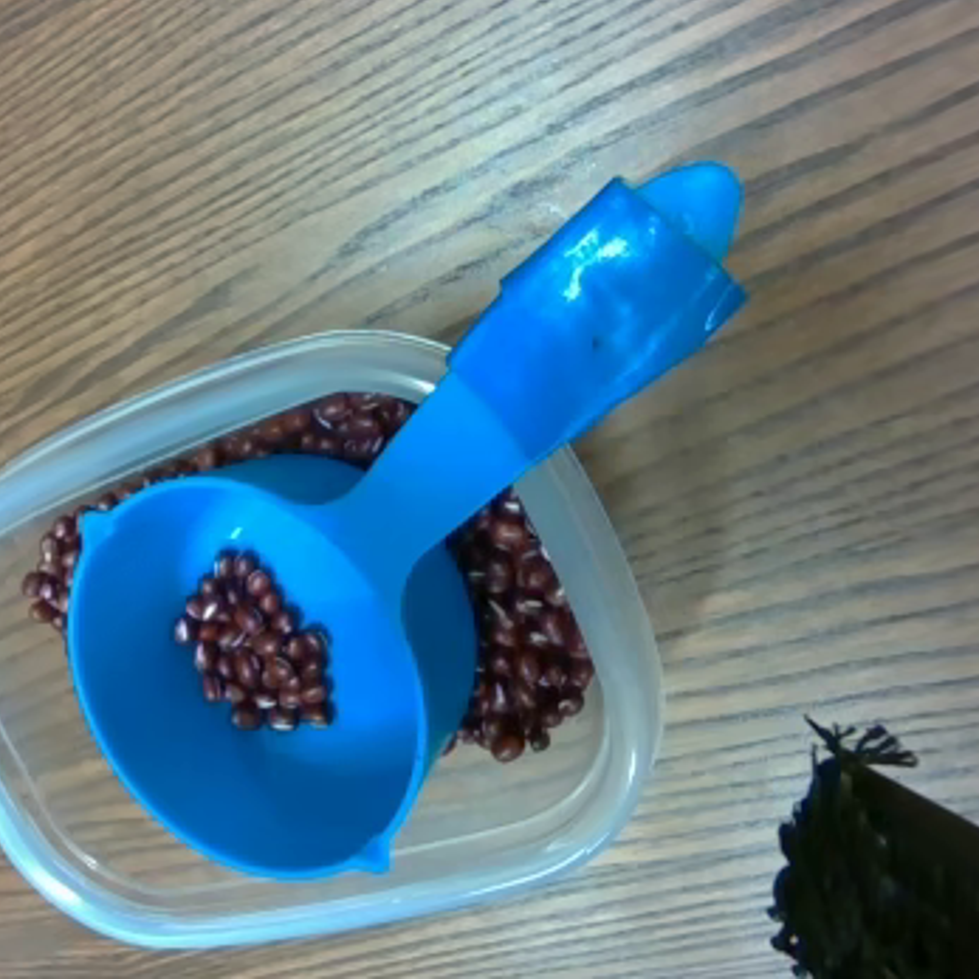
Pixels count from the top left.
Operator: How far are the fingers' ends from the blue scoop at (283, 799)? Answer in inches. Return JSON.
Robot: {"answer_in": 4.9}
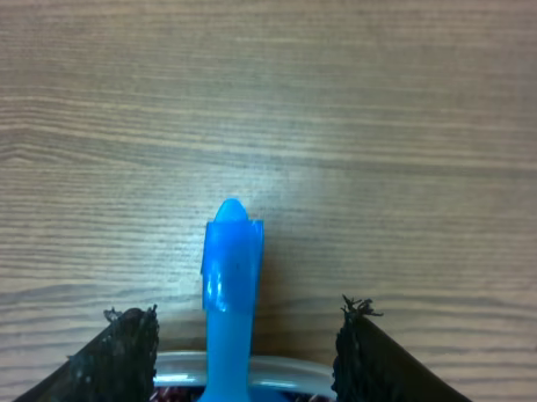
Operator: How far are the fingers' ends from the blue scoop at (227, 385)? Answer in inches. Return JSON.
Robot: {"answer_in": 2.8}
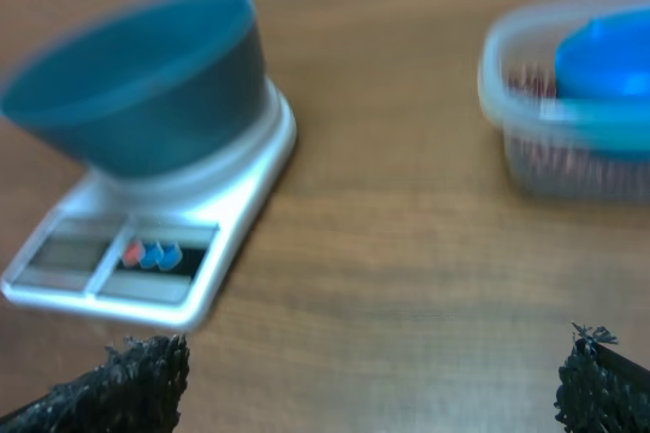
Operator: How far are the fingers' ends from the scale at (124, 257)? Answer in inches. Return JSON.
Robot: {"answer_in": 8.6}
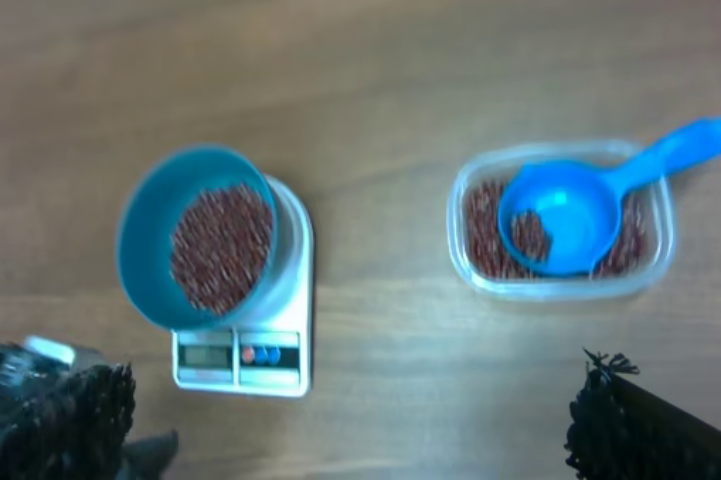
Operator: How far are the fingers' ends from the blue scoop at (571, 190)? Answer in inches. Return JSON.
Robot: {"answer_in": 13.3}
